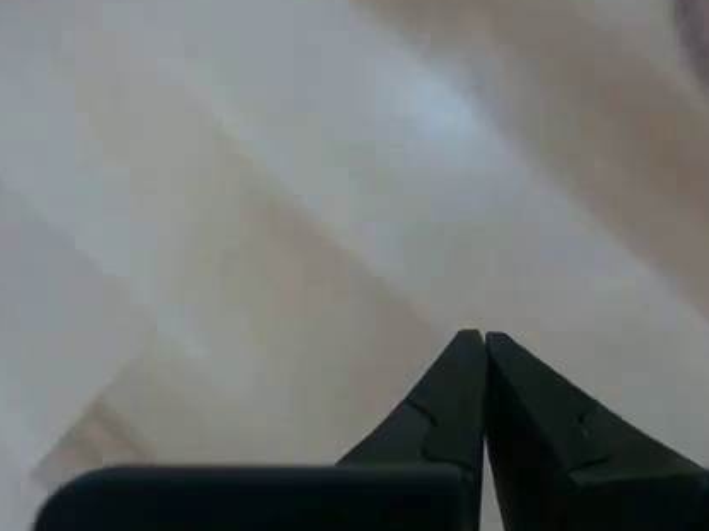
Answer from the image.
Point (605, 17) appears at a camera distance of 12cm.
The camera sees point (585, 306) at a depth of 12cm.
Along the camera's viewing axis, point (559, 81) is 12cm out.
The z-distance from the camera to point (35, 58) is 13cm.
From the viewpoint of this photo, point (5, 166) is 14cm away.
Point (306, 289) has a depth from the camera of 13cm.
